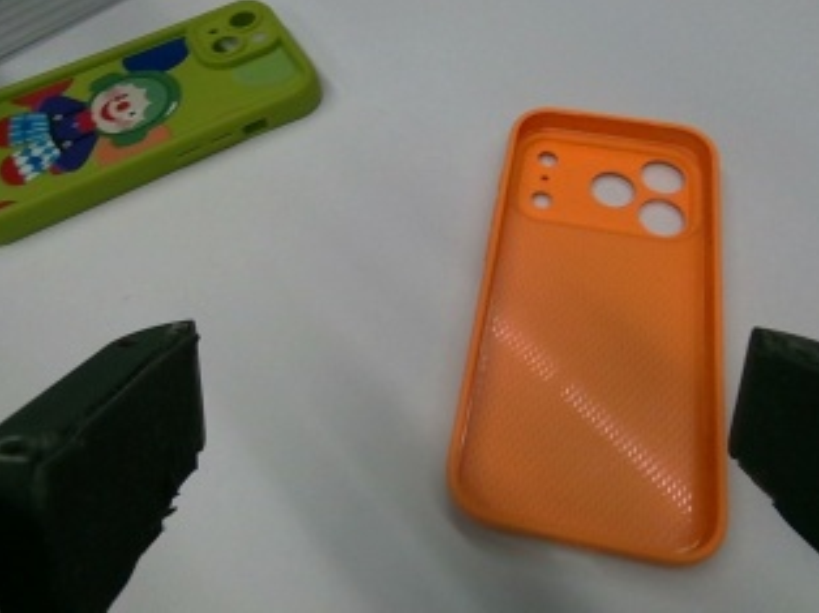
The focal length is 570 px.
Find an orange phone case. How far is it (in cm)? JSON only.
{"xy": [601, 329], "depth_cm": 18.5}
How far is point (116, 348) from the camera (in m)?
0.080
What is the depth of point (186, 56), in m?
0.251
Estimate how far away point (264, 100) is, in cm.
23.1
